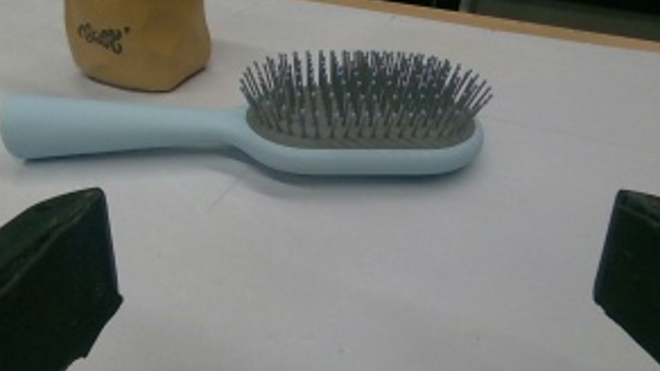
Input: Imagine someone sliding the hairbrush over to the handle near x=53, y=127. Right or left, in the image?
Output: Left.
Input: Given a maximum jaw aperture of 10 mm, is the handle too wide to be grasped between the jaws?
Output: Yes.
